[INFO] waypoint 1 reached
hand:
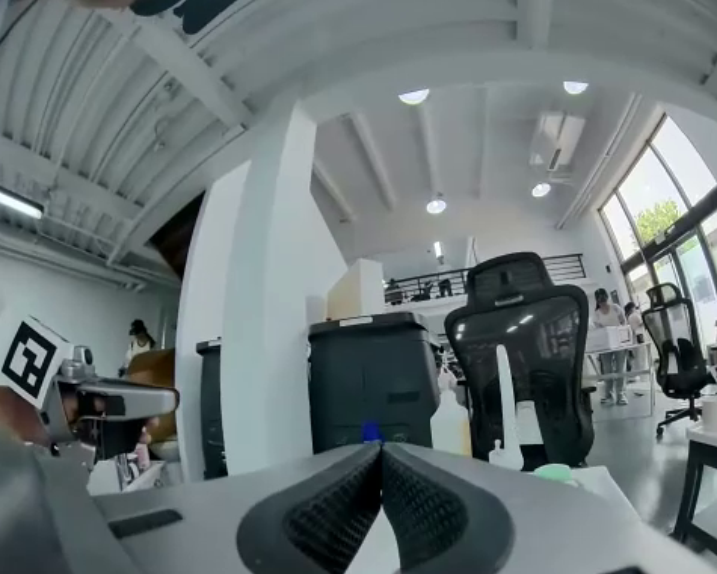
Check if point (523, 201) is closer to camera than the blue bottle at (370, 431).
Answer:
no
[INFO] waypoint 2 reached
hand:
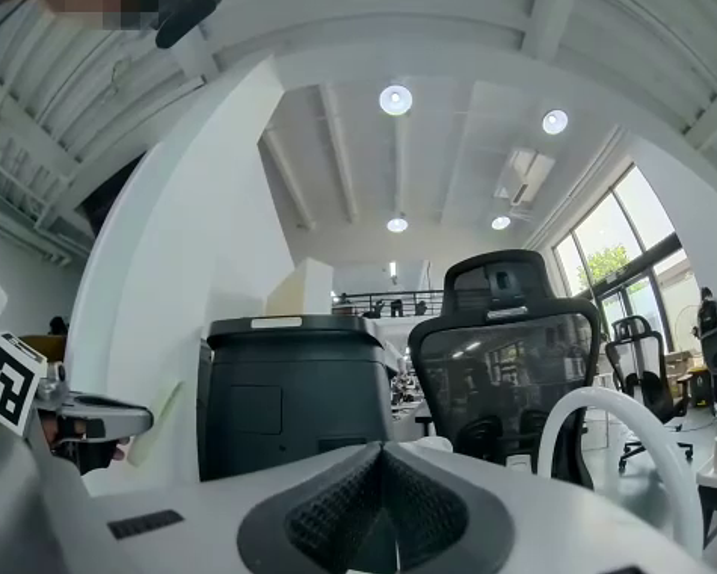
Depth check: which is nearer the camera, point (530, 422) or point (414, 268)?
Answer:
point (530, 422)
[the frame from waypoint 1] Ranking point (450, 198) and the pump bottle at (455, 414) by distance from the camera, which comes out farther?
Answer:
point (450, 198)
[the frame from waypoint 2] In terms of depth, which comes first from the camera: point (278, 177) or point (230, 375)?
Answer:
point (230, 375)
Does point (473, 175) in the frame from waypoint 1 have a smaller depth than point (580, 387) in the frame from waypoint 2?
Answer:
no
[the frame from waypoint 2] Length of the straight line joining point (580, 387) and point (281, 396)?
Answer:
0.78 m
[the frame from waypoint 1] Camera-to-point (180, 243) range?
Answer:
2.41 m
